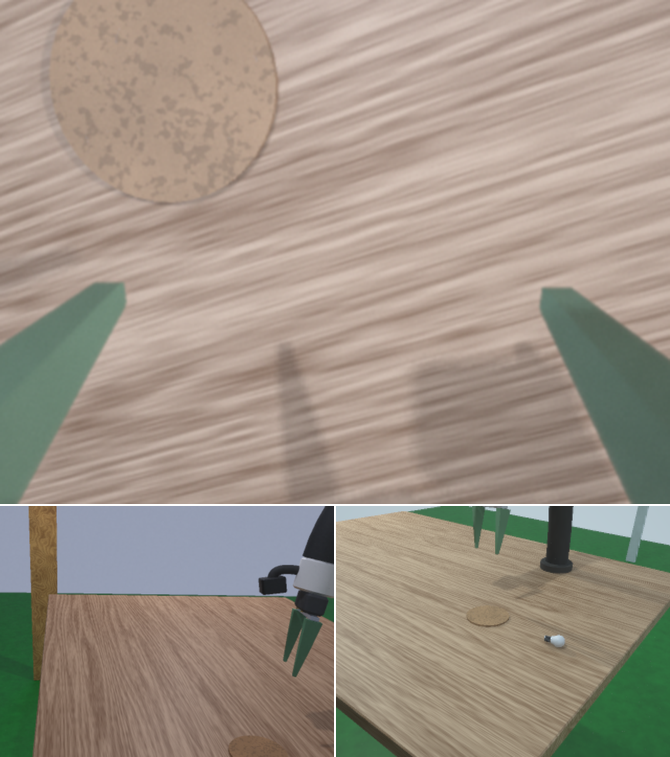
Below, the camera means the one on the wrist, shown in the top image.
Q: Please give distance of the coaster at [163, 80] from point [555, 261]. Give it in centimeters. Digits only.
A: 15.4
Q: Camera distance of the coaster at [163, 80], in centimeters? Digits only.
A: 21.4
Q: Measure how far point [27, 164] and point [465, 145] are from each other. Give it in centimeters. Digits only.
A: 16.7
